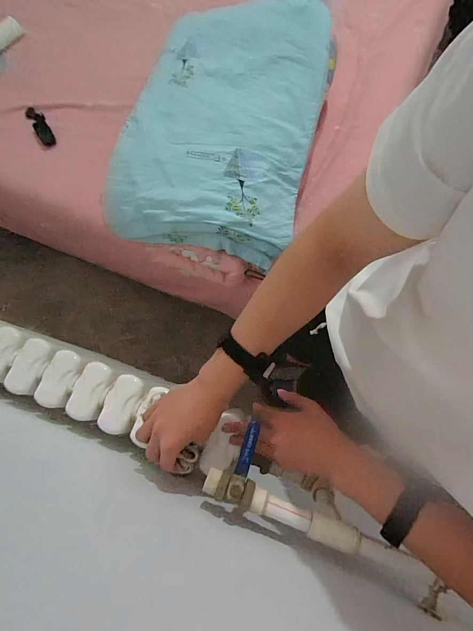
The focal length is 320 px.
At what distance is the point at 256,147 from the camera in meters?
0.863

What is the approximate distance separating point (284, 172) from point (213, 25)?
0.528 metres

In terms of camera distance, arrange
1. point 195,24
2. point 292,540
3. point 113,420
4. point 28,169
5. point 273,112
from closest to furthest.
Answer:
point 292,540 → point 113,420 → point 273,112 → point 195,24 → point 28,169

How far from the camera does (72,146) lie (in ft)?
4.084

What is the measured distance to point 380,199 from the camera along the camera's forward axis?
0.272 meters

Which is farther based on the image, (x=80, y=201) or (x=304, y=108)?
(x=80, y=201)

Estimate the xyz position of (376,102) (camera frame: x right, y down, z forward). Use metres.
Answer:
(0.529, -0.809, 1.196)

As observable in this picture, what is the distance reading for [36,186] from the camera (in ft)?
3.970

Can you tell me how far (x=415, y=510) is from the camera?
13.14 inches

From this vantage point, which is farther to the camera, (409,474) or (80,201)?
(80,201)

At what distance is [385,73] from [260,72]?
598 millimetres

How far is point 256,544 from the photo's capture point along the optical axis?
39.0cm

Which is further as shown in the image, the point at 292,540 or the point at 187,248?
the point at 187,248

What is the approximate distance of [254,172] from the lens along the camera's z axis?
848 millimetres

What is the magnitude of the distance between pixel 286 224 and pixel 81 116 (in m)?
0.963

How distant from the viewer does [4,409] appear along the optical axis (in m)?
0.516

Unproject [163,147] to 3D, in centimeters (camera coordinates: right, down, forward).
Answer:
(-20.5, -47.1, 88.1)

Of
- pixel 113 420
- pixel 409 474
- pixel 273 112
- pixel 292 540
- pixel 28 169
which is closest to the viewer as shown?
pixel 409 474

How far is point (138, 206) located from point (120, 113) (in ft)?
2.140

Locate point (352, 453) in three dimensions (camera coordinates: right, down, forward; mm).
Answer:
(149, 177, 404)

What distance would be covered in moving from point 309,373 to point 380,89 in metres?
1.231

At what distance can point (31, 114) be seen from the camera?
47.90 inches

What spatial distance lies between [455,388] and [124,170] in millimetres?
972
